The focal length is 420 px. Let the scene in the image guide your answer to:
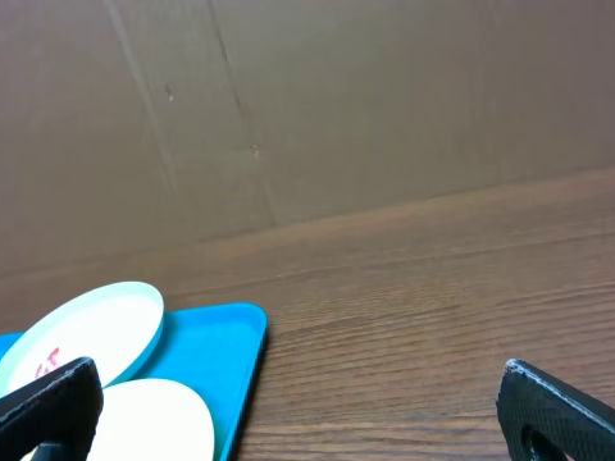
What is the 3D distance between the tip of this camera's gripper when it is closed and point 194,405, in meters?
0.255

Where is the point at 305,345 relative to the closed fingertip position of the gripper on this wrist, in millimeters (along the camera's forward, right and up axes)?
(294, 1, -72)

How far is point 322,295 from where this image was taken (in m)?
0.455

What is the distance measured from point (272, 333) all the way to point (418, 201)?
0.304m

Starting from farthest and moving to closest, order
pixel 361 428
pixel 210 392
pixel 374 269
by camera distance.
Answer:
pixel 374 269, pixel 210 392, pixel 361 428

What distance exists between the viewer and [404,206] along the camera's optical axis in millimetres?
596

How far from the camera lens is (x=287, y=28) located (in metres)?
0.532

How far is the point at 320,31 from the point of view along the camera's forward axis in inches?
20.79

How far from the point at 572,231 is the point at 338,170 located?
0.298 meters

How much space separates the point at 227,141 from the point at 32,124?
1.062ft

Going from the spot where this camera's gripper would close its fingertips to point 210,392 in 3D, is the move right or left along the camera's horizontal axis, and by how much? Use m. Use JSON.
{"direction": "left", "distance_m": 0.082}

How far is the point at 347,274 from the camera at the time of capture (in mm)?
479

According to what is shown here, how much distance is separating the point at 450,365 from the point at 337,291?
15.7 cm

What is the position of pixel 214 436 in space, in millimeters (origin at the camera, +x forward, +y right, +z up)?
(316, -71, -158)

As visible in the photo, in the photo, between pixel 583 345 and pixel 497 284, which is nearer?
pixel 583 345

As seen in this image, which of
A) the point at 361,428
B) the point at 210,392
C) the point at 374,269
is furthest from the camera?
the point at 374,269

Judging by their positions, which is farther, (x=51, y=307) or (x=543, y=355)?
(x=51, y=307)

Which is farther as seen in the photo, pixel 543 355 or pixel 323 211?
pixel 323 211

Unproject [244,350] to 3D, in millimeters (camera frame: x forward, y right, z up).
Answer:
(400, -61, -116)

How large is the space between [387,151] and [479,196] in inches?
5.41

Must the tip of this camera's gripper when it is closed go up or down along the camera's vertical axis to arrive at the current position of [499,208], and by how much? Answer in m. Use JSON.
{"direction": "up", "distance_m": 0.063}

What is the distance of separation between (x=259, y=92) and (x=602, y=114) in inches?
17.30

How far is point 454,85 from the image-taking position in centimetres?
53.2

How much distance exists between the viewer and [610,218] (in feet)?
1.449

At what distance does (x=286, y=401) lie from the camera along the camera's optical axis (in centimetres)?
33.4

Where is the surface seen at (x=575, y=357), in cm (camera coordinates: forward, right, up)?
(30.1, 19.3, -9.2)

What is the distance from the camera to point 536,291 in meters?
0.372
